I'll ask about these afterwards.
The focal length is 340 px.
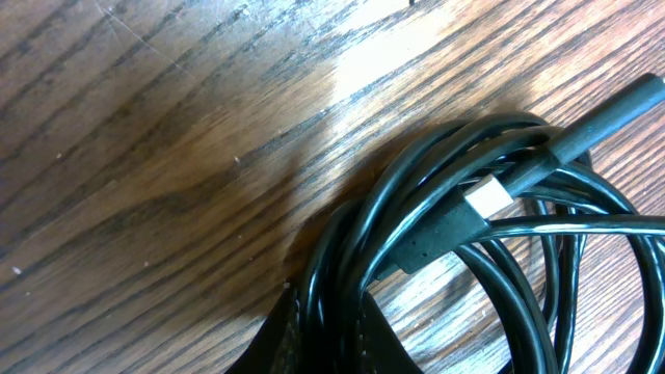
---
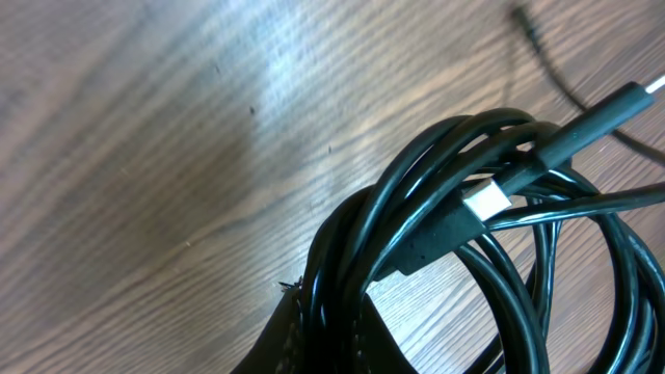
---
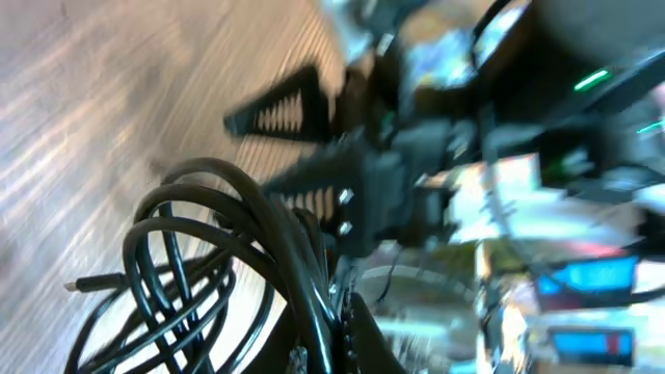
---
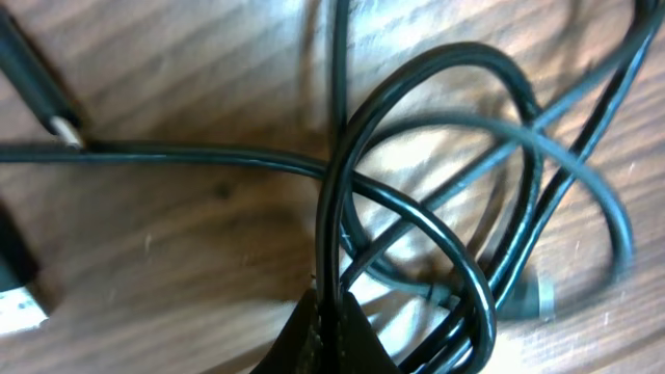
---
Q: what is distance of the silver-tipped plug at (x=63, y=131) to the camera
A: approx. 8.0 cm
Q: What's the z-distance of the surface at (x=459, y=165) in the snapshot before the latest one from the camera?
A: approx. 21.1 cm
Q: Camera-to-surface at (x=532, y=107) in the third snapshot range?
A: approx. 17.9 cm
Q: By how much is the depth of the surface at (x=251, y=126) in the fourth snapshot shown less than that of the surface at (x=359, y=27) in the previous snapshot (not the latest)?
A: 7.4 cm
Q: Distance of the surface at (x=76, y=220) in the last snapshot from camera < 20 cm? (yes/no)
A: yes
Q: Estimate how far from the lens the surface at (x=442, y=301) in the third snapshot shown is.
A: approx. 143.3 cm
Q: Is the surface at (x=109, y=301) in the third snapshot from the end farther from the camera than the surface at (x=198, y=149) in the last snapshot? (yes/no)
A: yes
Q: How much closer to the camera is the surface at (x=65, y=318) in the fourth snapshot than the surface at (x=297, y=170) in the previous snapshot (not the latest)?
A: 6.2 cm
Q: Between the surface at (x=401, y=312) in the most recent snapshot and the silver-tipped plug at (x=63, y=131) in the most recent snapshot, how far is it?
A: approx. 10.5 cm
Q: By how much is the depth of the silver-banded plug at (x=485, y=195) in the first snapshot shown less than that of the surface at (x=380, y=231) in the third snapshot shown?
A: 9.2 cm
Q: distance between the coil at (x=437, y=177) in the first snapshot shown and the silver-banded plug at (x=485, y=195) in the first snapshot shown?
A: approx. 1.2 cm
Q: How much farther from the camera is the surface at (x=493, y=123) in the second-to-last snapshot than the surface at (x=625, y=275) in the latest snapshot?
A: 8.5 cm
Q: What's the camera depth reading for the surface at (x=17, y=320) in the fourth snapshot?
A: approx. 9.2 cm
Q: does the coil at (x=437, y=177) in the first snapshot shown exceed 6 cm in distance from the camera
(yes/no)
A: yes
